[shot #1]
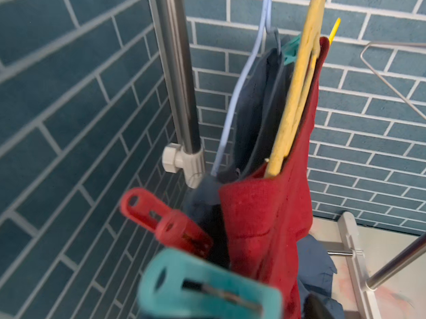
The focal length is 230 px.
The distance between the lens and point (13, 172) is 0.23 metres.
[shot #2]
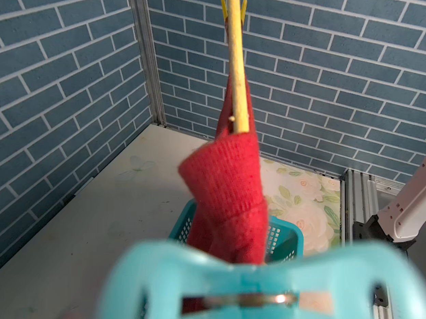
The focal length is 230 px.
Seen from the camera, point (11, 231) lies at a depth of 0.56 metres.
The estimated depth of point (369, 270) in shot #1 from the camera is 0.52 metres.
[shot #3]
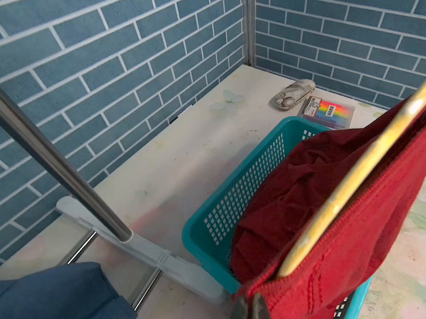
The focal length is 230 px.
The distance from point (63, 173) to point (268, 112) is 0.52 metres.
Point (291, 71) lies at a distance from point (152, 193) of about 0.62 metres.
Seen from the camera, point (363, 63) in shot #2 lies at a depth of 0.54 metres.
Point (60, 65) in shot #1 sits 0.26 metres from the camera.
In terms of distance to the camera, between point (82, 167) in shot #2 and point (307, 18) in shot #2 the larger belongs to point (82, 167) in shot #2.
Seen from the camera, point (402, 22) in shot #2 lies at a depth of 0.46 metres.
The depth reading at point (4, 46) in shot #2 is 0.47 metres.
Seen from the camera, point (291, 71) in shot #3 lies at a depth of 0.81 metres.
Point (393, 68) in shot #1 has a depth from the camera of 0.35 metres.
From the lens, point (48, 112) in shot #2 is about 0.57 metres away.
